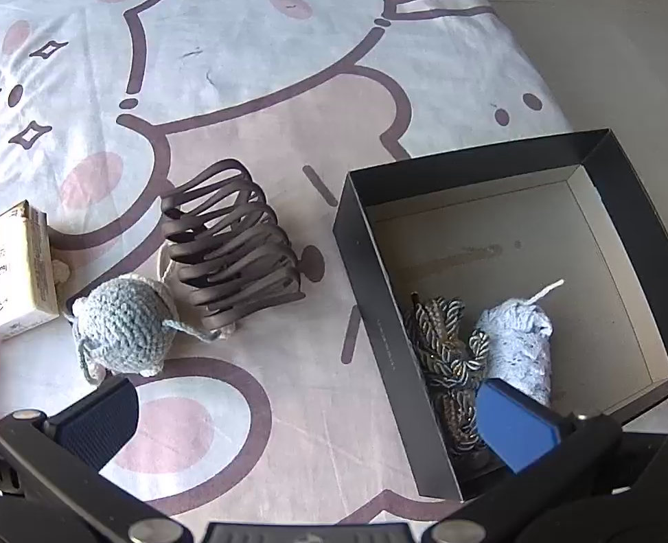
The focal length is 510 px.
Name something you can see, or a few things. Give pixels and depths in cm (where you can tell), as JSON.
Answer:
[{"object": "grey-blue crochet toy", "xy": [126, 322], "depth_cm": 24.1}, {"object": "braided cord", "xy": [438, 346]}, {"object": "carton", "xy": [12, 274], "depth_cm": 26.1}, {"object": "cartoon-print sheet", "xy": [240, 38], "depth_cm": 39.4}]

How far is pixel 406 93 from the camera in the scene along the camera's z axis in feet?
1.272

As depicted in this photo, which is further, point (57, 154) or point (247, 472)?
point (57, 154)

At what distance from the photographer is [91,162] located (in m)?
0.332

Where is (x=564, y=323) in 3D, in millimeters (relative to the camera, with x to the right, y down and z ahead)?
(158, 36, 325)

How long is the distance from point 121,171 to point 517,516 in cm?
33.5

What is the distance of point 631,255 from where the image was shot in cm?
32.2

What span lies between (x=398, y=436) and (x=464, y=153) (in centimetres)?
16.9

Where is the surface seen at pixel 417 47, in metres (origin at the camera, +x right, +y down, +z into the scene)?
(0.074, -0.194, 0.412)

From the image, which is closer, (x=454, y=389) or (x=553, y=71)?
(x=454, y=389)

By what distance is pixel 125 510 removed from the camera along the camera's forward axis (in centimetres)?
6.4

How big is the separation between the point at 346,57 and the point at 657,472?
392 mm

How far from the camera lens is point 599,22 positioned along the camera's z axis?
763 mm

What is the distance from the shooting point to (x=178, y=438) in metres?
0.272

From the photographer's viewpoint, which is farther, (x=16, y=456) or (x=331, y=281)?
(x=331, y=281)

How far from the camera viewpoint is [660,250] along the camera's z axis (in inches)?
11.52

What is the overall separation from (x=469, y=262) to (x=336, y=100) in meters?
0.158

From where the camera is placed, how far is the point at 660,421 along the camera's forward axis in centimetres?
31.0
